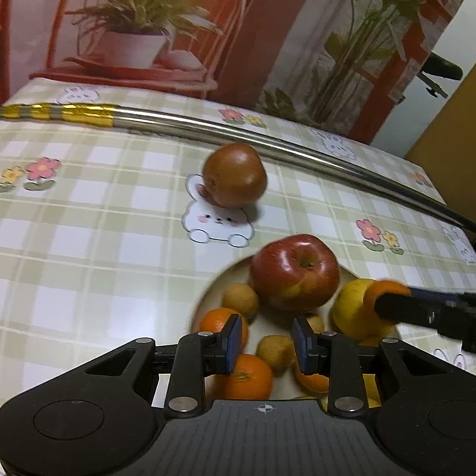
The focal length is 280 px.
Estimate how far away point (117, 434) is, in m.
0.045
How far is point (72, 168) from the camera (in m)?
0.241
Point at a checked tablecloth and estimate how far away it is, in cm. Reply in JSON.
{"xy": [82, 225], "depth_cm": 21.3}
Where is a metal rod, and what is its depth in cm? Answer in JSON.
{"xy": [271, 145], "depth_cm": 35.7}
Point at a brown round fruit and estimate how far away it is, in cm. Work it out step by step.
Pixel: (234, 174)
Edge pixels: (220, 207), (249, 145)
Size in pixels = √((249 - 220)² + (207 - 145)²) = 68 px
Physical size ≈ 6.7 cm
Depth = focal length · physical size / size in pixels = 280 · 6.7 / 68 = 27.6 cm
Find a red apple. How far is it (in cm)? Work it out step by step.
Pixel: (294, 271)
Edge pixels: (260, 298), (331, 250)
Size in pixels = √((331 - 260)² + (298 - 250)²) = 86 px
Physical size ≈ 6.6 cm
Depth = focal length · physical size / size in pixels = 280 · 6.6 / 86 = 21.5 cm
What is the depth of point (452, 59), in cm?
72.2
